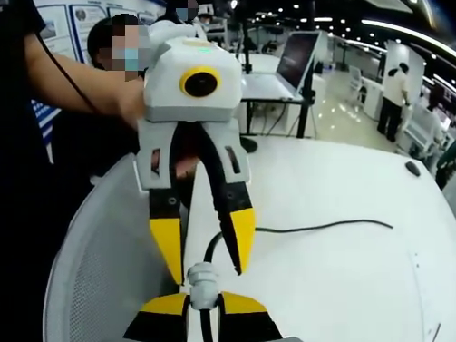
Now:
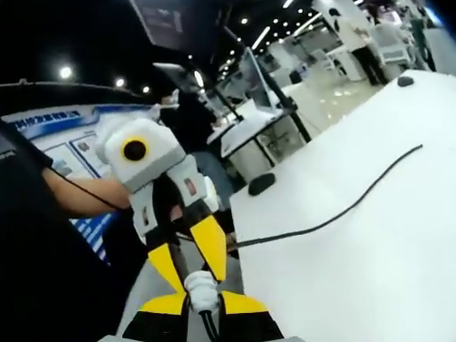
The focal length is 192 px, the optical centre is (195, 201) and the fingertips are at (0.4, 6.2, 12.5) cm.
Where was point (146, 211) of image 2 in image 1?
[158, 157]
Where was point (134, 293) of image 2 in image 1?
[80, 221]
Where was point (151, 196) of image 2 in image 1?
[171, 140]
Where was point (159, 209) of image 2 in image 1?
[172, 159]
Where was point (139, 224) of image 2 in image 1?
[143, 170]
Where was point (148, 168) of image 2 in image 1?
[192, 108]
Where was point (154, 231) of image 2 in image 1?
[164, 192]
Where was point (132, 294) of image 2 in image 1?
[77, 222]
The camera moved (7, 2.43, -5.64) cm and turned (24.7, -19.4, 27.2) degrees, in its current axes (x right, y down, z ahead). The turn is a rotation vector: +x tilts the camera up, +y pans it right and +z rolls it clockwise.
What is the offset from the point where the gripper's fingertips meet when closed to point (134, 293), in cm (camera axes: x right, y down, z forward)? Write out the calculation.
Same point in image 1: (80, 221)
Lens distortion: too large to triangulate
Estimated depth ≈ 28.7 cm
Right of the camera ≈ -10.4 cm
Down from the camera ≈ 15.6 cm
From the fingertips = (right, down, depth) - fingertips = (-10.4, 15.6, 28.7) - (0.4, 6.2, 12.5) = (-10.8, 9.4, 16.2) cm
Between the fingers? no
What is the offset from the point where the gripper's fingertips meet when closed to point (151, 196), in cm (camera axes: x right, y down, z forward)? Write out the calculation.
Same point in image 1: (171, 140)
Lens distortion: small
With the camera's turn undone = (171, 140) rotated by (-24.7, 19.4, -27.2) degrees = (230, 224)
Parallax in x = 230 - 151 = 79 px
Pixels from centre = 230 - 195 = 35 px
Depth = (focal length * move right - pixels from centre * move ahead) / parallax = (192 * 7 - 35 * (-5.64)) / 79 = (1344 - (-197.4)) / 79 = 1541.4 / 79 = 19.5 cm
Right of the camera = (x - centre x) * depth / focal length = (151 - 195) * 19.5 / 192 = -4.5 cm
Down from the camera = (y - centre y) * depth / focal length = (196 - 201) * 19.5 / 192 = -0.5 cm
From the fingertips = (right, down, depth) - fingertips = (-4.5, -0.5, 19.5) - (0.4, 6.2, 12.5) = (-4.9, -6.7, 7.0) cm
Between the fingers? no
